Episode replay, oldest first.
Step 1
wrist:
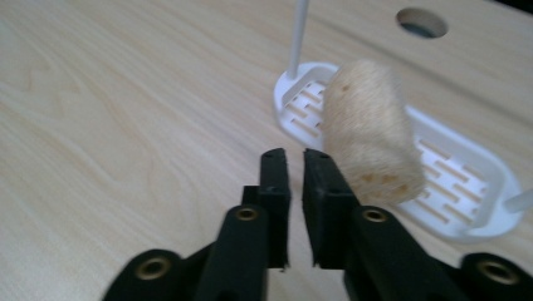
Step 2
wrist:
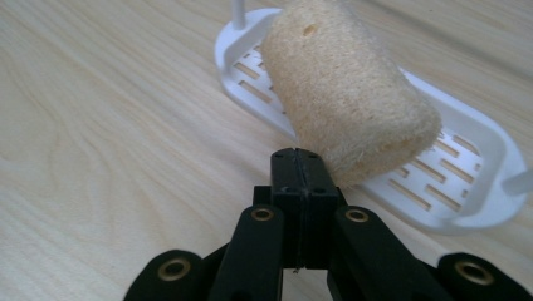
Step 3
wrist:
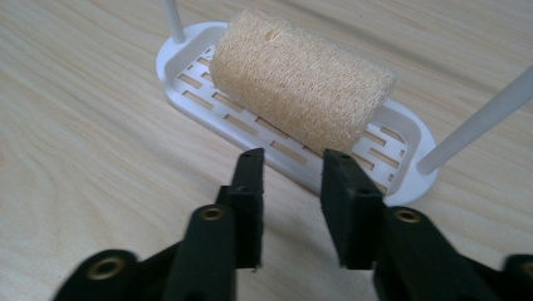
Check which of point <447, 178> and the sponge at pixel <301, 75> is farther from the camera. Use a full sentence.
Comparing the sponge at pixel <301, 75> and point <447, 178>, the more distant object is point <447, 178>.
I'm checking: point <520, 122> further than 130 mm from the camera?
Yes.
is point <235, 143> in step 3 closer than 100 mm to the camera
No.
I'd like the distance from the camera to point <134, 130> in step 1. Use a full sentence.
Point <134, 130> in step 1 lies at roughly 192 mm from the camera.
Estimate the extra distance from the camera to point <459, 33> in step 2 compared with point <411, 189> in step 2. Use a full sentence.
Relative to point <411, 189> in step 2, point <459, 33> in step 2 is further back by 49 mm.
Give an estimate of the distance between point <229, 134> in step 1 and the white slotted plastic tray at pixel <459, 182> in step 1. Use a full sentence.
The segment joining point <229, 134> in step 1 and the white slotted plastic tray at pixel <459, 182> in step 1 has a length of 156 mm.
